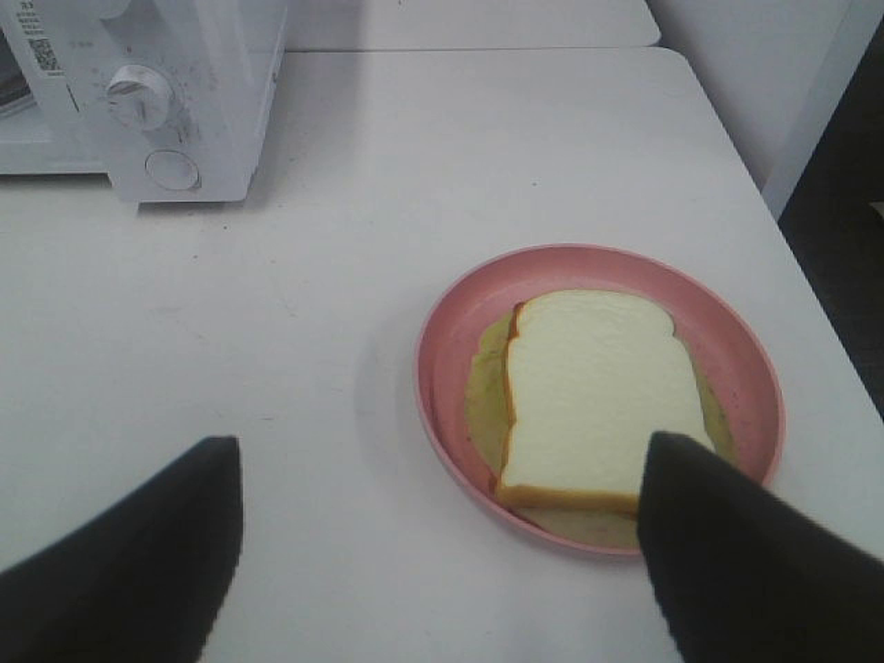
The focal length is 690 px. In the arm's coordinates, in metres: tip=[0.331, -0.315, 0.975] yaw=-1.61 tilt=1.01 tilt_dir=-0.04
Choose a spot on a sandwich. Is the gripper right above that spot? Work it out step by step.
Sandwich: at (597, 394)
Where the gripper would land: below the image
Offset right in the image: about 0.088 m
Offset up in the image: about 0.133 m
Image right, in the arm's axes = (cos(yaw), sin(yaw)) = (cos(-1.61), sin(-1.61)) = (-0.039, -0.999)
Image up, in the arm's axes = (-sin(yaw), cos(yaw)) = (0.999, -0.039)
Move = offset right * image right + offset up * image up = 0.088 * (-0.039, -0.999) + 0.133 * (0.999, -0.039) = (0.129, -0.093) m
Goal = tip + move = (0.331, -0.315) + (0.129, -0.093) = (0.460, -0.408) m
Length of the move = sqrt(0.129^2 + (-0.093)^2) = 0.159 m
Lined up (within 0.02 m)? 0.159 >= 0.02, so no
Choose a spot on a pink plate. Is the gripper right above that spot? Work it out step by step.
Pink plate: at (449, 333)
Where the gripper would land: below the image
Offset right in the image: about 0.013 m
Offset up in the image: about 0.199 m
Image right, in the arm's axes = (cos(yaw), sin(yaw)) = (cos(-1.61), sin(-1.61)) = (-0.039, -0.999)
Image up, in the arm's axes = (-sin(yaw), cos(yaw)) = (0.999, -0.039)
Move = offset right * image right + offset up * image up = 0.013 * (-0.039, -0.999) + 0.199 * (0.999, -0.039) = (0.198, -0.021) m
Goal = tip + move = (0.331, -0.315) + (0.198, -0.021) = (0.529, -0.336) m
Length of the move = sqrt(0.198^2 + (-0.021)^2) = 0.199 m
Lined up (within 0.02 m)? 0.199 >= 0.02, so no
